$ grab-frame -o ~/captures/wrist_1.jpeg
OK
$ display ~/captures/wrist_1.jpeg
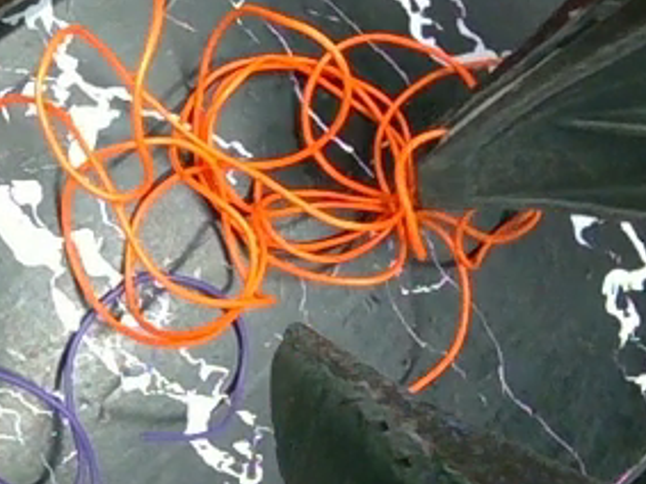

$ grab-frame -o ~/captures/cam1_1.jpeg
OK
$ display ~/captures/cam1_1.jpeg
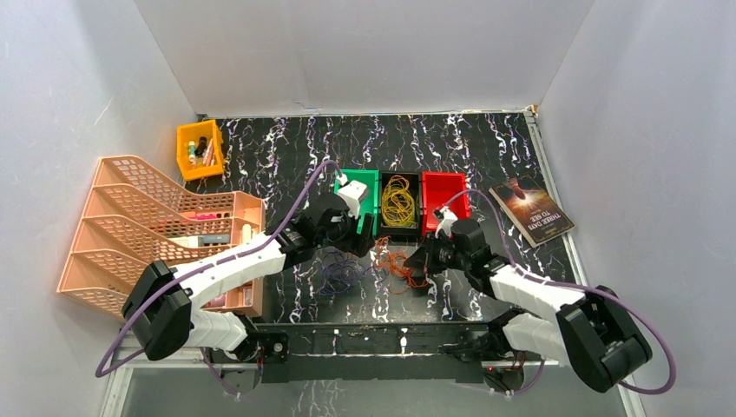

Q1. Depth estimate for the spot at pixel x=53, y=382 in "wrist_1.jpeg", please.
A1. The camera is 10.0in from the spot at pixel x=53, y=382 in "wrist_1.jpeg".

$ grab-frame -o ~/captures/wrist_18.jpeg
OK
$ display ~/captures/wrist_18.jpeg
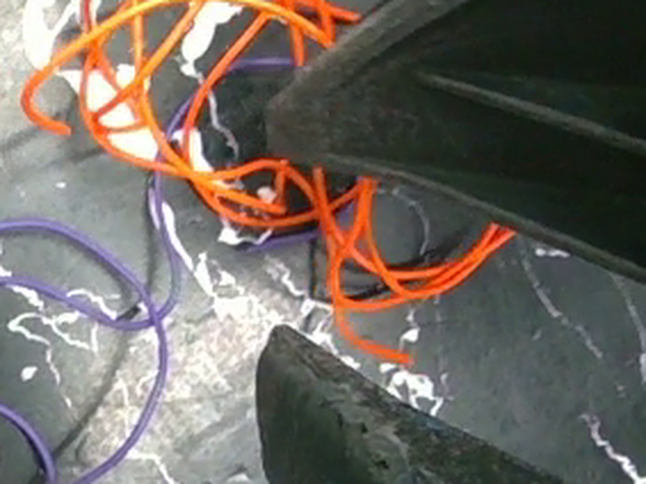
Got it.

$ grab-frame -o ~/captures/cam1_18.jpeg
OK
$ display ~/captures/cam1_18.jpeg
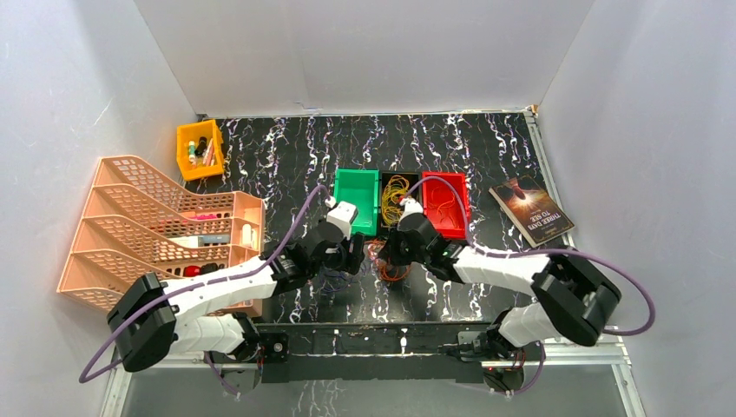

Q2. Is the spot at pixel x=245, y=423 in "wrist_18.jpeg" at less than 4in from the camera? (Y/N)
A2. N

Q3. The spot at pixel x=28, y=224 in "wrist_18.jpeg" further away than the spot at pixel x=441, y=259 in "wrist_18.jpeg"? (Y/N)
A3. N

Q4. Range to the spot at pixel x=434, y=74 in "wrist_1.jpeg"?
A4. Looks like 12.0in.

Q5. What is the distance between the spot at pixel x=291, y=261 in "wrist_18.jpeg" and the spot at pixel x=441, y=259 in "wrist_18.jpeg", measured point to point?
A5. They're about 1.6in apart.

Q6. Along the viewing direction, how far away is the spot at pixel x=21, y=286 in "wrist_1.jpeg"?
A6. Depth: 9.8in.

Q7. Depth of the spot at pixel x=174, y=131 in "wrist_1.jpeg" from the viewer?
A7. It's roughly 10.6in from the lens.

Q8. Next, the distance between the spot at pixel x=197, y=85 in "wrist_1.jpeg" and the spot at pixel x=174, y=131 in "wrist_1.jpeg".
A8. Just about 0.6in.

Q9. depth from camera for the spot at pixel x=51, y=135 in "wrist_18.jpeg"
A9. Approximately 8.8in.

